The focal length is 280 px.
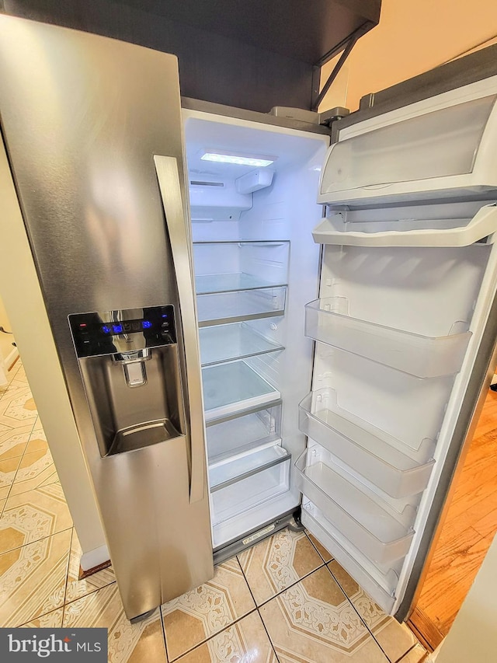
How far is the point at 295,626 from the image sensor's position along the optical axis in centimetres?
107

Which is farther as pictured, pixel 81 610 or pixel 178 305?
pixel 81 610

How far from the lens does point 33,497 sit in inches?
62.9

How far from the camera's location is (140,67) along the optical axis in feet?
1.93

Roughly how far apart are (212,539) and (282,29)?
74.9 inches

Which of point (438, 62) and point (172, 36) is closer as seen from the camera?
point (172, 36)

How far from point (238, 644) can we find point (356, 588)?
0.53 metres

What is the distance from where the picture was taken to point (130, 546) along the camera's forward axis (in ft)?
3.05

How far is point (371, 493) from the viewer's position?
1063 mm

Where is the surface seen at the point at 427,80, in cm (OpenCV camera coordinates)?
(43, -60, 66)

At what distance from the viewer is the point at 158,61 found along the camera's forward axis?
1.96 ft

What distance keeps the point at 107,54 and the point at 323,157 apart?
0.65 meters

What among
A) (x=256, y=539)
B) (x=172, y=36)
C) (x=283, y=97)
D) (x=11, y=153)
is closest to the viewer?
(x=11, y=153)

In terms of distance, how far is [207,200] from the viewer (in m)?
1.28

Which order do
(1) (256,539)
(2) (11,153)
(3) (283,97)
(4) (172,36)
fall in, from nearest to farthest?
(2) (11,153) → (4) (172,36) → (3) (283,97) → (1) (256,539)

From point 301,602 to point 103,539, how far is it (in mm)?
900

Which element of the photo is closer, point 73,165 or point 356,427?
point 73,165

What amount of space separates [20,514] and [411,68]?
338 cm

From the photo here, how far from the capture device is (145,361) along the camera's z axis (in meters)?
0.79

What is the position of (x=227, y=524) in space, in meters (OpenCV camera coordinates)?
(-0.10, 0.91, 1.31)

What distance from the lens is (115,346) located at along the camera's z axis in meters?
0.72

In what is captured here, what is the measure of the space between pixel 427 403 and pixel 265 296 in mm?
789

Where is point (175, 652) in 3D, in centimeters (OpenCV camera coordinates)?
(-27, 117, 100)
